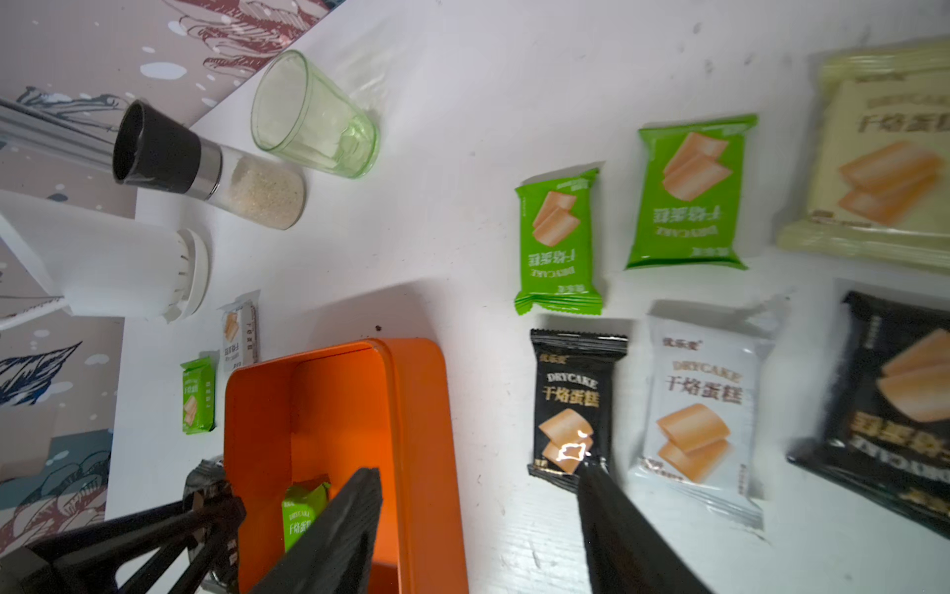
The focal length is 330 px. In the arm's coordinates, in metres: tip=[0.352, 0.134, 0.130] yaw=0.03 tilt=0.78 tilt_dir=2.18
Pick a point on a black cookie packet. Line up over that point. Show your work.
Black cookie packet: pixel (579, 357)
Where the gripper would land: (566, 421)
Offset right in the image ≈ 0.009 m
Offset up in the image ≈ 0.033 m
Image right, in the arm's axes = (cos(yaw), sin(yaw)) = (cos(0.03), sin(0.03)) = (1.000, 0.030)
Image up, in the arm's axes = (-sin(yaw), cos(yaw)) = (-0.030, 1.000)
Move = offset right × image right + offset up × image up = 0.009 × (1.000, 0.030) + 0.033 × (-0.030, 1.000) = (0.008, 0.033) m
Goal = tip + move = (0.352, 0.134) + (0.008, 0.033) = (0.360, 0.167) m
Length of the move = √(0.008² + 0.033²) = 0.034 m
Lined up before moving (within 0.02 m)? 0.034 ≥ 0.02, so no
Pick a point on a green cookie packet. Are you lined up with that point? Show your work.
Green cookie packet: pixel (694, 168)
Where the gripper would land: (566, 421)
Offset right in the image ≈ 0.071 m
Offset up in the image ≈ 0.122 m
Image right, in the arm's axes = (cos(yaw), sin(yaw)) = (cos(0.03), sin(0.03)) = (1.000, 0.030)
Image up, in the arm's axes = (-sin(yaw), cos(yaw)) = (-0.030, 1.000)
Move = offset right × image right + offset up × image up = 0.071 × (1.000, 0.030) + 0.122 × (-0.030, 1.000) = (0.067, 0.124) m
Goal = tip + move = (0.352, 0.134) + (0.067, 0.124) = (0.419, 0.258) m
Length of the move = √(0.067² + 0.124²) = 0.141 m
Lined up (within 0.02 m)? 0.141 ≥ 0.02, so no
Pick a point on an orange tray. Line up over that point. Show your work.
Orange tray: pixel (341, 409)
Where the gripper would land: (566, 421)
Offset right in the image ≈ -0.196 m
Offset up in the image ≈ -0.011 m (as if seen from straight overhead; perspective puts the point's pixel above the landing spot)
Image right, in the arm's axes = (cos(yaw), sin(yaw)) = (cos(0.03), sin(0.03)) = (1.000, 0.030)
Image up, in the arm's axes = (-sin(yaw), cos(yaw)) = (-0.030, 1.000)
Move = offset right × image right + offset up × image up = -0.196 × (1.000, 0.030) + (-0.011) × (-0.030, 1.000) = (-0.196, -0.017) m
Goal = tip + move = (0.352, 0.134) + (-0.196, -0.017) = (0.156, 0.117) m
Length of the move = √((-0.196)² + (-0.017)²) = 0.197 m
Lined up before moving (within 0.02 m)? 0.197 ≥ 0.02, so no
